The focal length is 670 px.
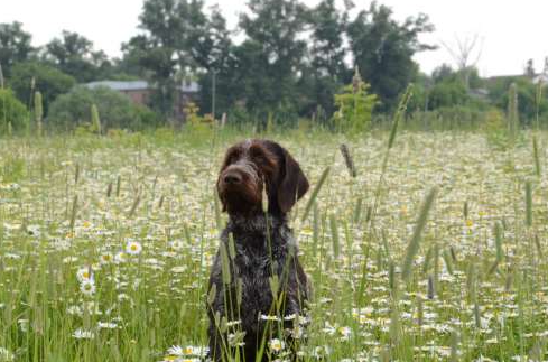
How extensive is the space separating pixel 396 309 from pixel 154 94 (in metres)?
61.2

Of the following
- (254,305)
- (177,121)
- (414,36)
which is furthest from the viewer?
(414,36)

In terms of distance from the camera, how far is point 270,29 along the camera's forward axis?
53722 millimetres

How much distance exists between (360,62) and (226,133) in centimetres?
3794

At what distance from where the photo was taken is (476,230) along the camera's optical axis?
19.7 ft

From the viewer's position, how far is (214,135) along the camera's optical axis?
380 cm

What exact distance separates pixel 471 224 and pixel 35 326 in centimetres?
449

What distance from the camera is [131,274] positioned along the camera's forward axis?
474 centimetres

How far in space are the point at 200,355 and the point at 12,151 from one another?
331 inches

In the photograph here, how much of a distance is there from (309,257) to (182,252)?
1.03 metres

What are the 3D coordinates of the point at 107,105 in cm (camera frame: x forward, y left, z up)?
(5398, 1359, 611)

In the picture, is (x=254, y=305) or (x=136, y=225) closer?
(x=254, y=305)

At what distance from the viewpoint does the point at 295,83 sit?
5077 centimetres

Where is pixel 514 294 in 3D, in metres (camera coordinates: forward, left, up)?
(4.33, -1.56, -0.73)

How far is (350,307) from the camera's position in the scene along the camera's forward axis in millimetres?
2662

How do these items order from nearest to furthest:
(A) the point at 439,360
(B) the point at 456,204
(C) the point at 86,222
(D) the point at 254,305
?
(A) the point at 439,360 < (D) the point at 254,305 < (C) the point at 86,222 < (B) the point at 456,204

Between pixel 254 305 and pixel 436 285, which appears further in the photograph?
pixel 254 305

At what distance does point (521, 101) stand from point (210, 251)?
120 ft

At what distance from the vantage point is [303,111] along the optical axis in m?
49.5

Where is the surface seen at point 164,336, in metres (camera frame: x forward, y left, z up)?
(3.98, 0.66, -0.94)

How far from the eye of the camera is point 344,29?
52971 mm

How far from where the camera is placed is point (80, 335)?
9.46 feet

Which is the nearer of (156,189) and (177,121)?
(156,189)
